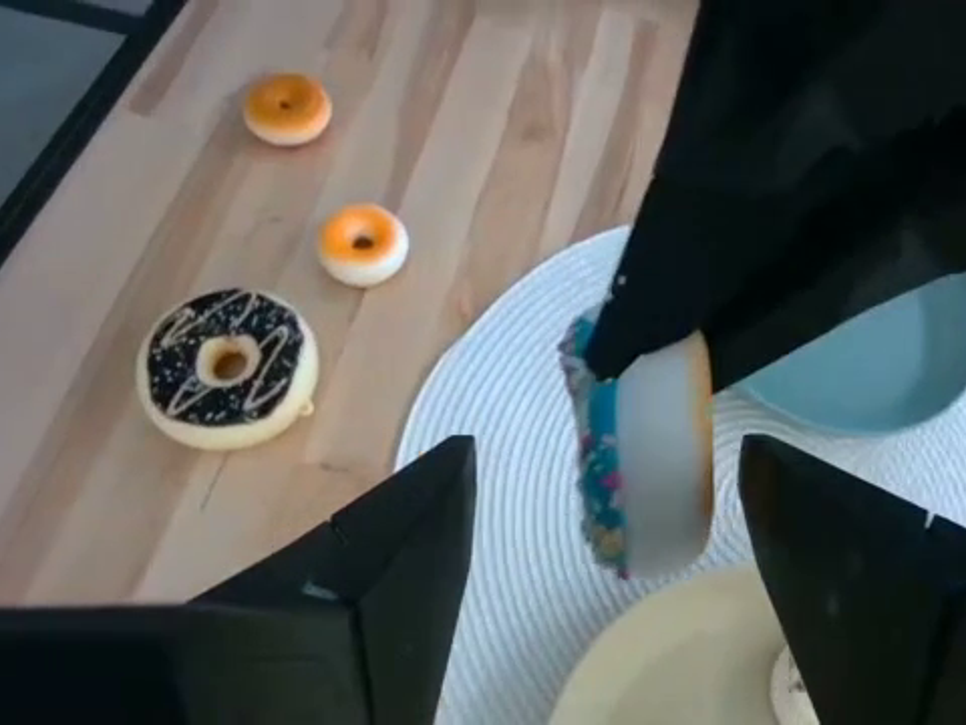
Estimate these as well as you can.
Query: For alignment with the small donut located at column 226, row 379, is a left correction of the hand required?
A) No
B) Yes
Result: B
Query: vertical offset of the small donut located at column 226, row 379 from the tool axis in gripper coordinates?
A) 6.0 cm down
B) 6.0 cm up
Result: A
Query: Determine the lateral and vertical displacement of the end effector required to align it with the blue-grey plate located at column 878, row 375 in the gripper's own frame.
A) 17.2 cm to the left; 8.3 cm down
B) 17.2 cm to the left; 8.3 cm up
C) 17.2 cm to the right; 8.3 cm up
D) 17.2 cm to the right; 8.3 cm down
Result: D
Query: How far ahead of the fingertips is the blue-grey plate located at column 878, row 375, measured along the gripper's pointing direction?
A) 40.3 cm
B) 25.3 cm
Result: B
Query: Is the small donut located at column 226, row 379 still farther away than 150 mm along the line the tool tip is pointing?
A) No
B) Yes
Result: B
